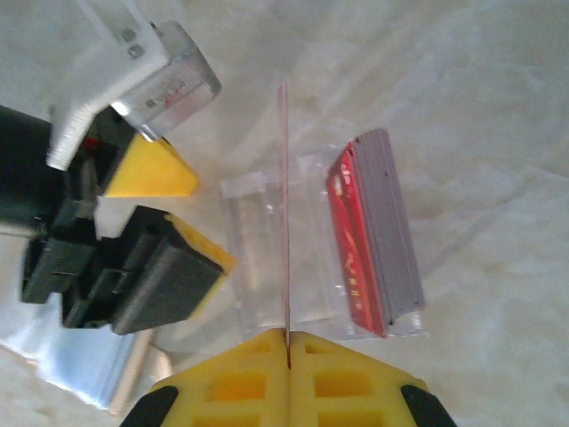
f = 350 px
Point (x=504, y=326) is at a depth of 212 mm.
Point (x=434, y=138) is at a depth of 233 mm.
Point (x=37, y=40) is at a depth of 334 mm.
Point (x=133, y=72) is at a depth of 133 mm.
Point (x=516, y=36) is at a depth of 227 mm.
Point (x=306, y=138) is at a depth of 256 mm.
